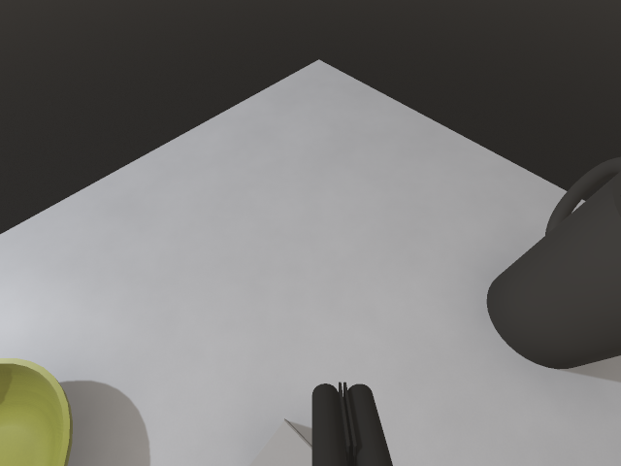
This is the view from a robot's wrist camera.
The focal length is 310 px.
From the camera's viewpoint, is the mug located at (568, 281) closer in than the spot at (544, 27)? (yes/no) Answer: yes
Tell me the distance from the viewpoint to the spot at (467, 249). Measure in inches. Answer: 9.9
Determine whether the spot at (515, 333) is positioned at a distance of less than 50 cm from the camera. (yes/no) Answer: yes
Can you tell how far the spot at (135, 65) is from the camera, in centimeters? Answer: 174.3
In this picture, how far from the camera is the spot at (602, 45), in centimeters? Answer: 184.1
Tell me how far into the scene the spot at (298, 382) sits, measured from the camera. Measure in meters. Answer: 0.199
